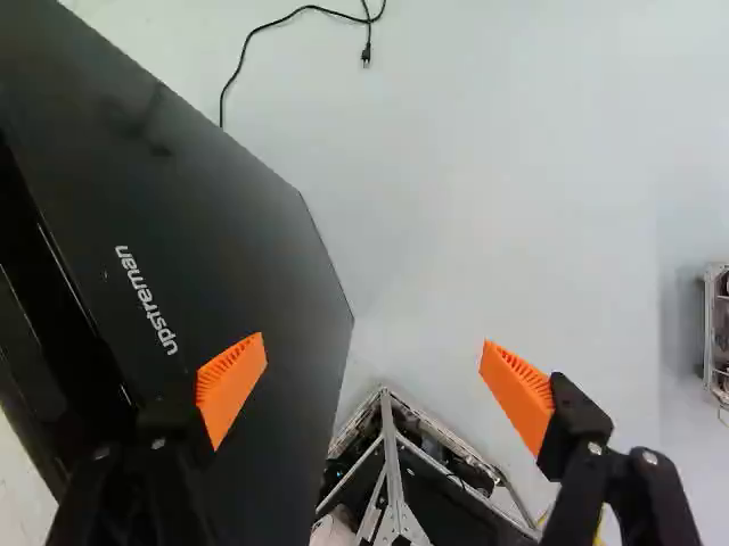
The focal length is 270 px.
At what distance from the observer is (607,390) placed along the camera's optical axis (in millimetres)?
1011

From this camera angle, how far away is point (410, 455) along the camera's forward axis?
64.7 centimetres

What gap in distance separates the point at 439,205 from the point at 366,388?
68.9 cm

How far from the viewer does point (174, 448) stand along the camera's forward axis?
10.1 centimetres

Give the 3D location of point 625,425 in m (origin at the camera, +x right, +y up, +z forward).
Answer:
(0.967, -0.539, 1.032)

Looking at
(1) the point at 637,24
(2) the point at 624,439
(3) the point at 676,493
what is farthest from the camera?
(2) the point at 624,439

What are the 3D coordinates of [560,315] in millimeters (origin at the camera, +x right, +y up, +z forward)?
(664, -105, 972)

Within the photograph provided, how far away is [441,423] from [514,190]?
865 millimetres

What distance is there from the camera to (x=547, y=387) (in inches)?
5.33

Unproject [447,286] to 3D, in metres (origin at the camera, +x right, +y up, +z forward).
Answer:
(0.249, 0.000, 0.949)

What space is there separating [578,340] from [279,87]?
133.7cm

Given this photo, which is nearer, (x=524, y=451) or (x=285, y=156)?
(x=285, y=156)

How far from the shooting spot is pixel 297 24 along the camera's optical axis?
0.830 meters

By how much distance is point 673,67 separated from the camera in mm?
859

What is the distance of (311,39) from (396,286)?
2.724ft

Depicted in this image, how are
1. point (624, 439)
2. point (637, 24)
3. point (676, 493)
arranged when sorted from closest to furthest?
point (676, 493)
point (637, 24)
point (624, 439)

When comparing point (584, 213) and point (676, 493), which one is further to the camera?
point (584, 213)

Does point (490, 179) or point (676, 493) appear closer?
point (676, 493)

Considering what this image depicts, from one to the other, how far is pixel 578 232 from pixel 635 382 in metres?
0.620

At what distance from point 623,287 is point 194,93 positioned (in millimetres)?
1598

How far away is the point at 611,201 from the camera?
925 millimetres

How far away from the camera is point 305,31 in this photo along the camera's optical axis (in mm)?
834

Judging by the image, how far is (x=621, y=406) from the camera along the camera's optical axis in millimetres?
1021
